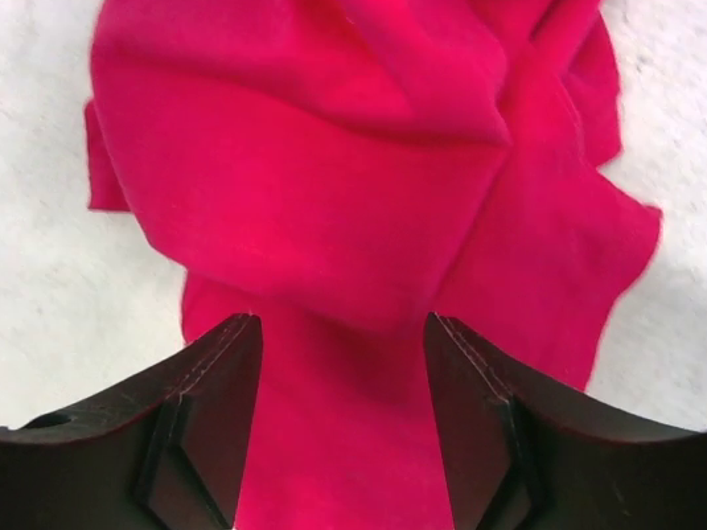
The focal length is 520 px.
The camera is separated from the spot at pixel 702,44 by 177 mm.
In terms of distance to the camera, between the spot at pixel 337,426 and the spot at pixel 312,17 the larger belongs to the spot at pixel 337,426.
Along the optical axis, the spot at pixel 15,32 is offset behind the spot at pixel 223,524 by 118 mm.
